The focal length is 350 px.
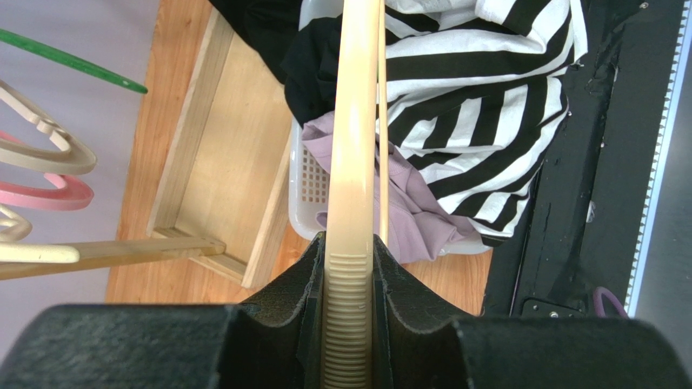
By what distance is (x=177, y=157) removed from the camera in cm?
61.7

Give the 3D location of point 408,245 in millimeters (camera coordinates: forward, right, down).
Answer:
(378, 62, 51)

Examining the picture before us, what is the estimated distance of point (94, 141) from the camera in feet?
2.108

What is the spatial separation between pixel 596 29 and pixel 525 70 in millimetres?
233

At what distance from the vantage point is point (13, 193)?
0.170 metres

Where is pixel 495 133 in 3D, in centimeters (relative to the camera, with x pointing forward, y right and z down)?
(31.4, 13.0, -5.8)

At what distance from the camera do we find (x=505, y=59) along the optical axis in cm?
29.8

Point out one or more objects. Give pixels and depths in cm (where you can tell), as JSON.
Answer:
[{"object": "lilac garment", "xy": [406, 210], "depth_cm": 37.3}, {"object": "white basket", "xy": [308, 182], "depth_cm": 48.1}, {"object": "cream hanger", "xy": [353, 121]}]

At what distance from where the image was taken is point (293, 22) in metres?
0.546

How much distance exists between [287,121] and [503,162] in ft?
1.193

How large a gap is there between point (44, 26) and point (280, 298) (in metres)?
0.716

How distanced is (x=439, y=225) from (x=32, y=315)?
0.704 m

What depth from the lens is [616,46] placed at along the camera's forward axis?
432 millimetres

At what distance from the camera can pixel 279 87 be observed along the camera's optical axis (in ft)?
1.946

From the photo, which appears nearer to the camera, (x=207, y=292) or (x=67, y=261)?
(x=67, y=261)

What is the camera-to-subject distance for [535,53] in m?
0.295

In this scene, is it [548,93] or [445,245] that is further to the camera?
[445,245]

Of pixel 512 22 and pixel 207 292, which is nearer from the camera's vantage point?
pixel 512 22
